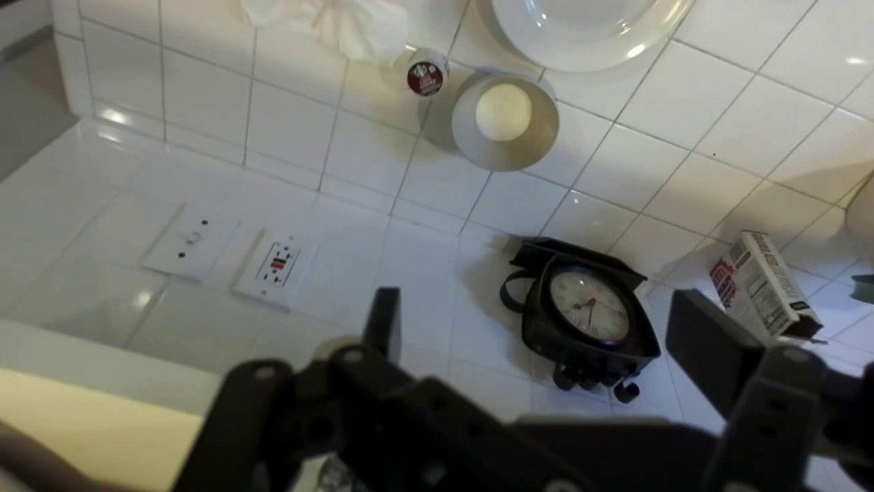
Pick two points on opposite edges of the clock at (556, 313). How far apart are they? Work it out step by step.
Real size: about 21.6 cm
Edges: (501, 297), (658, 343)
Size in the image = sqrt((658 - 501)^2 + (343 - 297)^2) = 164 px
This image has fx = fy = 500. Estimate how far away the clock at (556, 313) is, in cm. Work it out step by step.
Depth = focal length * real size / size in the image = 500 * 21.6 / 164 = 65.9 cm
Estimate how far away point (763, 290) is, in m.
0.649
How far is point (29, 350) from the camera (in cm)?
19.3
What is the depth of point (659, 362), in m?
0.723
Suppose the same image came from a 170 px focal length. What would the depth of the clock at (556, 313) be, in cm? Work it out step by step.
Depth = focal length * real size / size in the image = 170 * 21.6 / 164 = 22.4 cm
